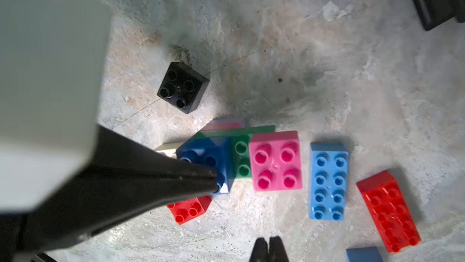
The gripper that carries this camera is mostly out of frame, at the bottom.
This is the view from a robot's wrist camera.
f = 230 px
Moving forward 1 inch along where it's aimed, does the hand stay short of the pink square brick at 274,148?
yes
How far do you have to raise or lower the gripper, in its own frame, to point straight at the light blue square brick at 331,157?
1.1 inches down
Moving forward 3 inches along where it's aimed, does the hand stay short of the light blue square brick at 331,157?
yes
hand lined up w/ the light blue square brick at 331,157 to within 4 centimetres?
no
